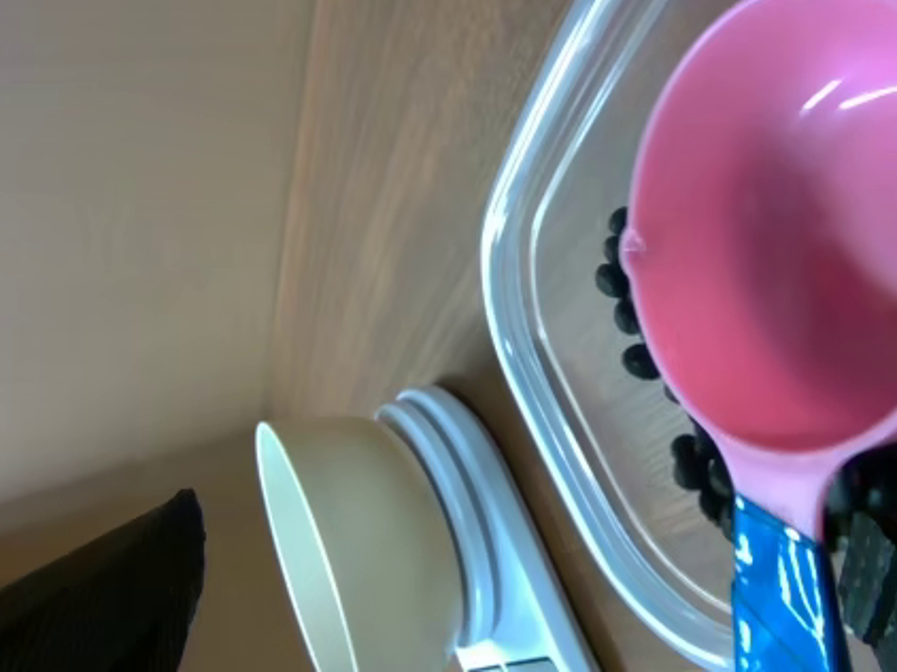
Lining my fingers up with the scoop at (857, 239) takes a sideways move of 5.9 centimetres to the right.
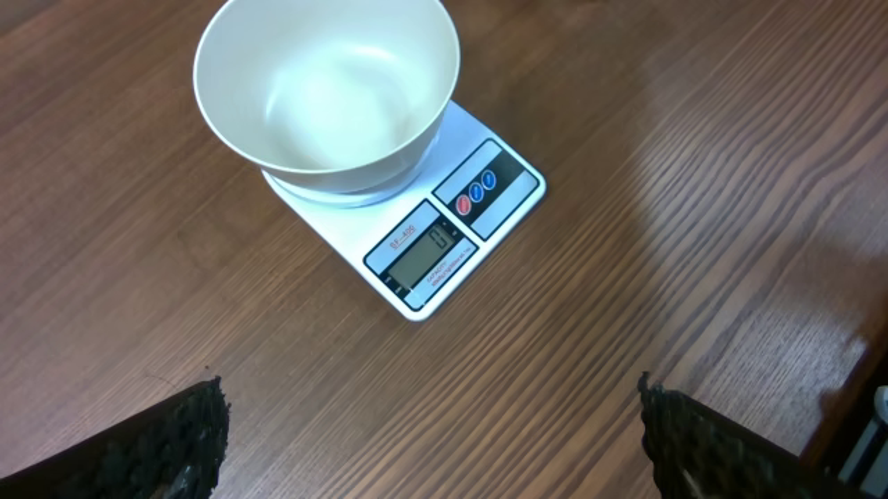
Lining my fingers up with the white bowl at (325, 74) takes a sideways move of 9.2 centimetres to the left.
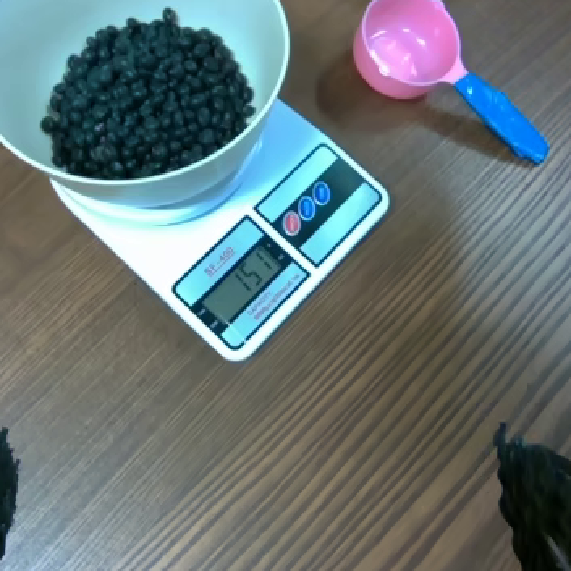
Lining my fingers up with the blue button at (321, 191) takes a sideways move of 3.3 centimetres to the right.
